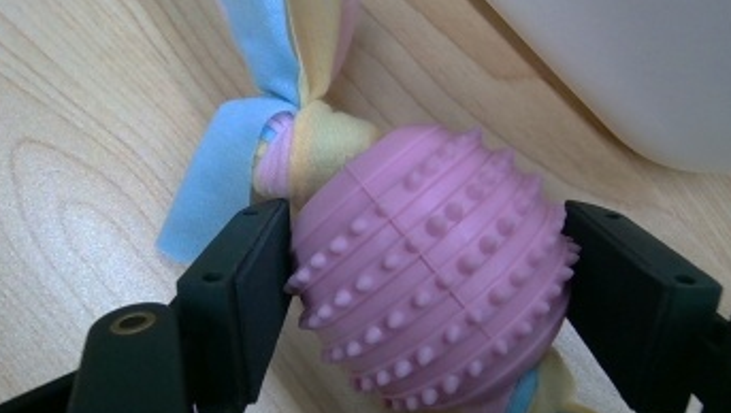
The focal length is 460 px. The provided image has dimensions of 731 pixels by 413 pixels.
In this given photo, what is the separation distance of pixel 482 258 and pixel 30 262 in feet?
0.376

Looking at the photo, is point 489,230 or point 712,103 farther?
point 712,103

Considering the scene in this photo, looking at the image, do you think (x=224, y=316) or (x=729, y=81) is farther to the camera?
(x=729, y=81)

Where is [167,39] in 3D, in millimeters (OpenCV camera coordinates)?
(-57, -48, 136)

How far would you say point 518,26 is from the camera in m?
0.127

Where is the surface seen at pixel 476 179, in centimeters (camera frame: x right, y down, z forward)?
(1.8, -0.4, 7.6)

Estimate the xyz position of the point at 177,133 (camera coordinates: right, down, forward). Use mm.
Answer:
(-51, -20, 130)

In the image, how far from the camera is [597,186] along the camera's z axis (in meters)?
0.135

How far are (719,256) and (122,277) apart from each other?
16.9 centimetres

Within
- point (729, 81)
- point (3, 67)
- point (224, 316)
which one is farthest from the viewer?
point (3, 67)

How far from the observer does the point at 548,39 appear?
0.120 meters

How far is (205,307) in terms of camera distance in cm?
6.7

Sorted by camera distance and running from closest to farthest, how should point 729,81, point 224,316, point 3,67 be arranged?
point 224,316 < point 729,81 < point 3,67

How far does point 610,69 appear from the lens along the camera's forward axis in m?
0.109

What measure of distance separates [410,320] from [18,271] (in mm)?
106

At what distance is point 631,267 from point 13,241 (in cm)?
14.1

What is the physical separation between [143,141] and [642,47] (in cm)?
12.5

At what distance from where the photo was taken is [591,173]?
0.446 feet

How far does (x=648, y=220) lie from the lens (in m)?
0.134

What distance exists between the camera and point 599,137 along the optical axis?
0.455 feet

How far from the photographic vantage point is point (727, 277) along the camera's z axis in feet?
0.433

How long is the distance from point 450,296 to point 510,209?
18 millimetres

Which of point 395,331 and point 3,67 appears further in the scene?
point 3,67
